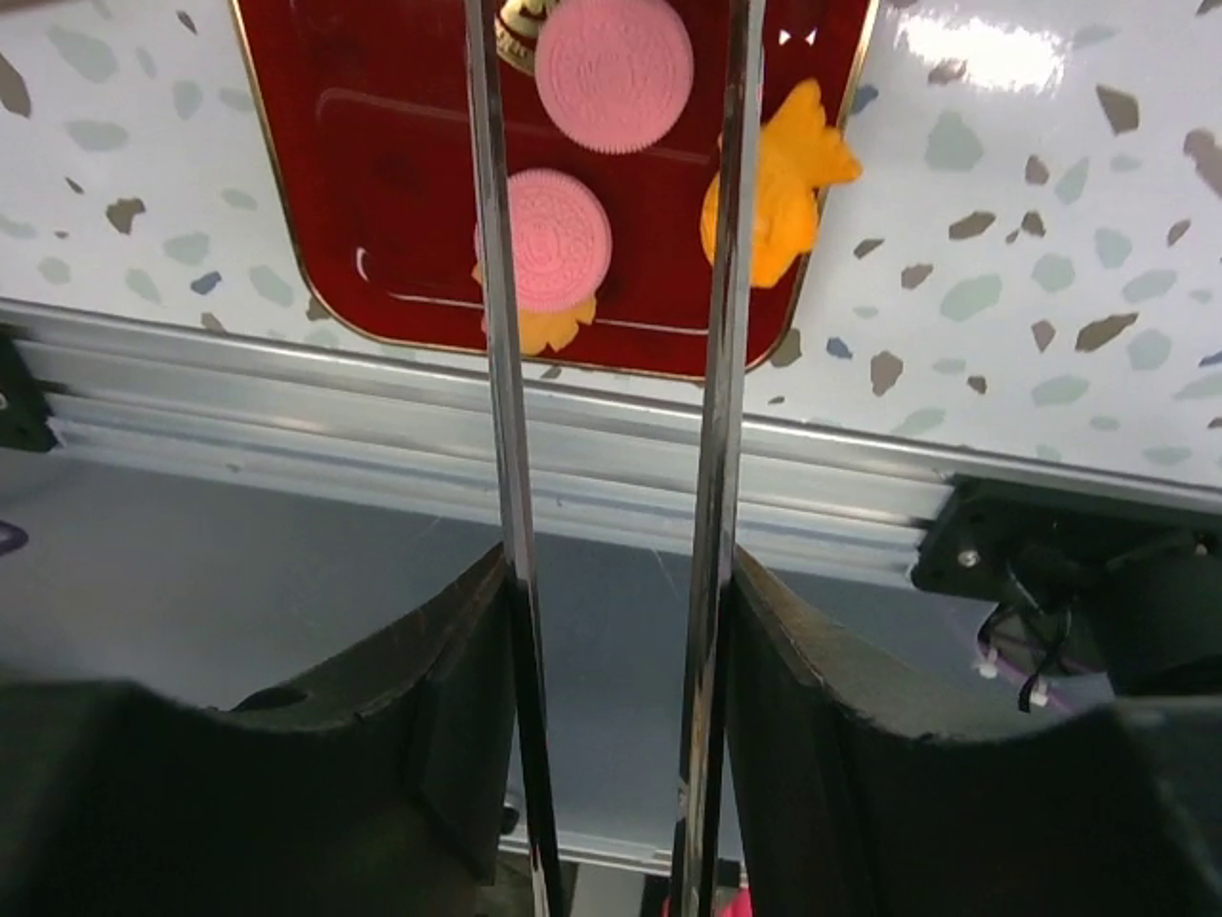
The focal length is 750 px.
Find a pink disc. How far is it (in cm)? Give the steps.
Pixel: (558, 218)
Endpoints: (556, 172), (566, 307)
Span in pixels = √((566 − 556)² + (307 − 172)²) = 135 px
True span ≈ 4.1 cm
Distance from the camera = focal length × true span ÷ span in pixels = 750 × 4.1 ÷ 135 = 22.8 cm
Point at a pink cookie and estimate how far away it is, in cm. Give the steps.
Pixel: (613, 58)
Endpoints: (537, 76), (692, 76)
Span in pixels = 692 − 537 = 155 px
True span ≈ 4.4 cm
Distance from the camera = focal length × true span ÷ span in pixels = 750 × 4.4 ÷ 155 = 21.3 cm
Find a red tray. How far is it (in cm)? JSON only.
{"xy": [358, 77], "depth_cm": 22.5}
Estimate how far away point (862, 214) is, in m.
0.241
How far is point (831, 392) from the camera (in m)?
0.294
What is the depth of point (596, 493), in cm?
34.6
